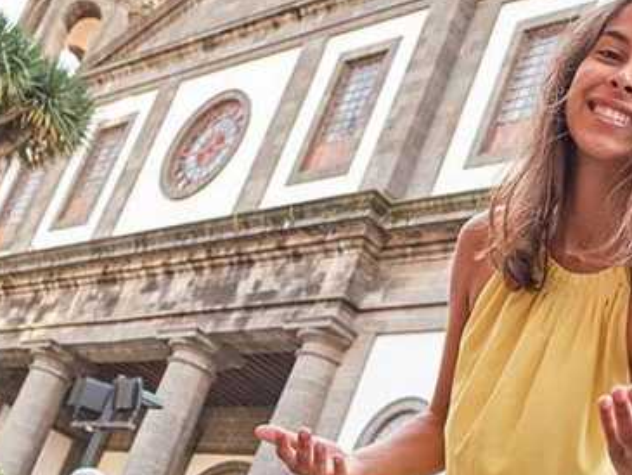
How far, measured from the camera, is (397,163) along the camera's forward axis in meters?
18.4

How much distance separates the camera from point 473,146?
59.4ft

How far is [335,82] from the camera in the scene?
68.7 feet

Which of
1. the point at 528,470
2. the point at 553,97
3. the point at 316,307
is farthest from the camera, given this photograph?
the point at 316,307

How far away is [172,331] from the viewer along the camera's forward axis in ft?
63.1

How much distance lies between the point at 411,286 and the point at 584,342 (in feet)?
49.7

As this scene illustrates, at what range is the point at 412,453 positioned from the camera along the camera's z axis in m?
2.21

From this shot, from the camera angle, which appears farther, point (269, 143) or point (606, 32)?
point (269, 143)

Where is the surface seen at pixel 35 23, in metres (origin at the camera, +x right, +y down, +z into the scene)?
(-6.65, -5.07, 31.45)

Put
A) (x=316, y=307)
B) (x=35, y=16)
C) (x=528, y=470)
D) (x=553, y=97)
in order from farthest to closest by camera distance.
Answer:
(x=35, y=16) > (x=316, y=307) > (x=553, y=97) > (x=528, y=470)

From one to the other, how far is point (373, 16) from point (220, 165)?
348cm

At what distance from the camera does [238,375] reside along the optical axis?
21.5m

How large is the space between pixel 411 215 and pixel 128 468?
5.14 meters

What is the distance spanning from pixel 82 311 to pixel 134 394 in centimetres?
844

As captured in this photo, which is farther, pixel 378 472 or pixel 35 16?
pixel 35 16

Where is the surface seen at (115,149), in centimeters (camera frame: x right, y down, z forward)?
(-379, -165, 2512)

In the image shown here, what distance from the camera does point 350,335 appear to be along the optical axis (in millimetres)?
17128

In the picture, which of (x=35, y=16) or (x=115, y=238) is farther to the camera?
(x=35, y=16)

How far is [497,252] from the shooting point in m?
2.04

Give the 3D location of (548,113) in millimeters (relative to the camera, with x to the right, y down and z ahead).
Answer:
(359, -192, 2086)

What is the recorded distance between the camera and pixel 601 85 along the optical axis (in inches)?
73.8

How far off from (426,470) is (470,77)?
56.2 feet

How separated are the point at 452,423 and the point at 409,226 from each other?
50.5 feet
